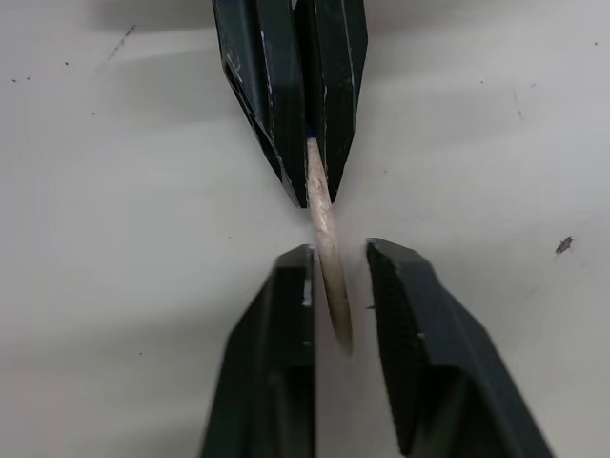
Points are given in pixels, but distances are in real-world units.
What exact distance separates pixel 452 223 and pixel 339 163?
0.134 feet

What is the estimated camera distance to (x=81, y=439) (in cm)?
8.6

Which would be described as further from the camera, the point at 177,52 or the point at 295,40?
the point at 177,52

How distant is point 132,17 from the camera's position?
0.124 m

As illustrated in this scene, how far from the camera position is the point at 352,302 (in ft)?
0.316

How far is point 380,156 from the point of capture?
0.372 feet

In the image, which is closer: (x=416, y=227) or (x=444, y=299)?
(x=444, y=299)

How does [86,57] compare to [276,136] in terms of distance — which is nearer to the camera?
[276,136]

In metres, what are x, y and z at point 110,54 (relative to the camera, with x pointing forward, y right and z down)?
(0.119, -0.063, -0.055)

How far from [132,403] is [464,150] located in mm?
117

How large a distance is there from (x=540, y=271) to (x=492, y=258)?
15 mm

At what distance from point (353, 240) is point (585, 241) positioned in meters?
0.073

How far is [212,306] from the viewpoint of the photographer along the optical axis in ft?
0.314

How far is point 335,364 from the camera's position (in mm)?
88

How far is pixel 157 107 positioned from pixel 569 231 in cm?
13.2

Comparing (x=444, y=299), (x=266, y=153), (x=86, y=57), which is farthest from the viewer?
(x=86, y=57)

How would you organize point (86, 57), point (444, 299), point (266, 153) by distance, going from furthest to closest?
point (86, 57), point (266, 153), point (444, 299)

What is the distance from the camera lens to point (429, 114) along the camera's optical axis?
0.120 meters

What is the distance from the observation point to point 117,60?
0.119 m

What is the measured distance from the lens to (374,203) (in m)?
0.108

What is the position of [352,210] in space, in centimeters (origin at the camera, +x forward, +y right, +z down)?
(10.7, 1.4, -0.4)

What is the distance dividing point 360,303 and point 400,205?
3.2 cm

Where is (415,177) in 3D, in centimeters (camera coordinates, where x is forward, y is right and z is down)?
(11.3, 3.3, -1.4)
